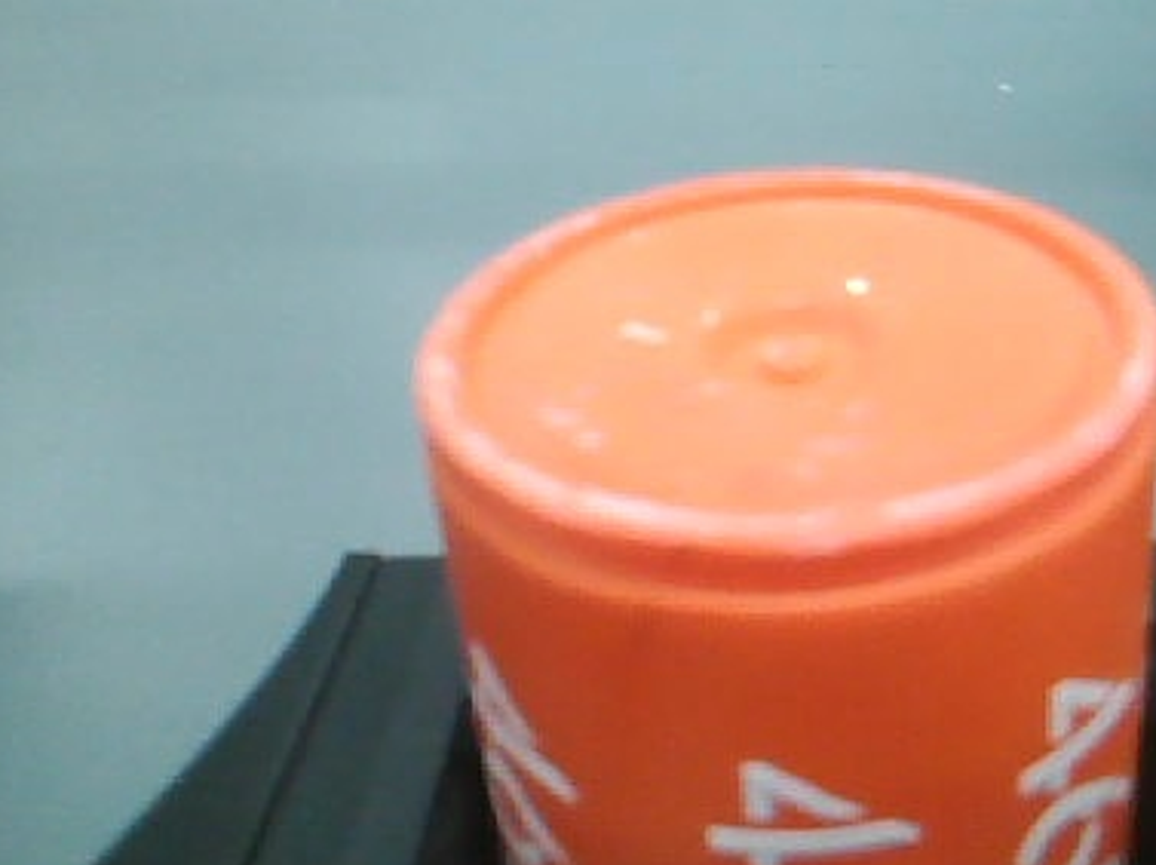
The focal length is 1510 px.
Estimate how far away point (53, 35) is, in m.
2.093
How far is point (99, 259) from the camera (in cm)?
170.6
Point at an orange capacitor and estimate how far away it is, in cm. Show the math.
Position in the image: (792, 446)
Edges: (455, 595), (1148, 595)
Apparent span = 1148 - 455 = 693 px
Physical span ≈ 3.8 cm
Distance from the camera = focal length · physical span / apparent span = 1510 · 3.8 / 693 = 8.3 cm
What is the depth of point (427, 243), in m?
1.748
